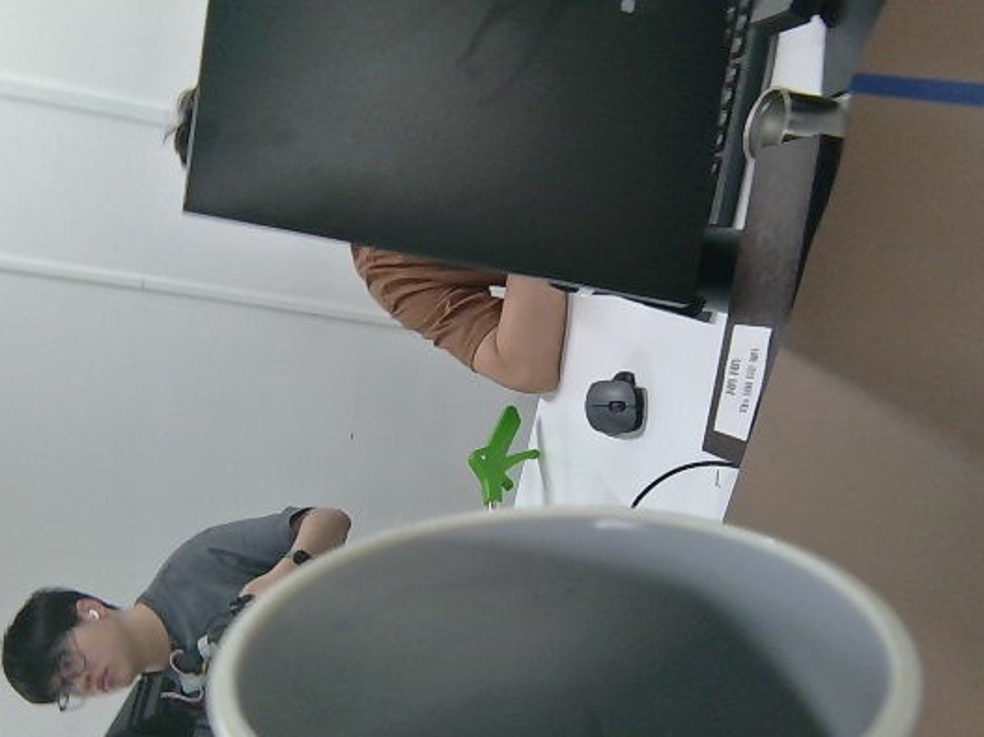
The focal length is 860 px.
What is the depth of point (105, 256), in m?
2.205
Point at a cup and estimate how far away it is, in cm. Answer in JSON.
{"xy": [516, 693], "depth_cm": 14.7}
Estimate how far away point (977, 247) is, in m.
0.379
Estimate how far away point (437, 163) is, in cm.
49.8
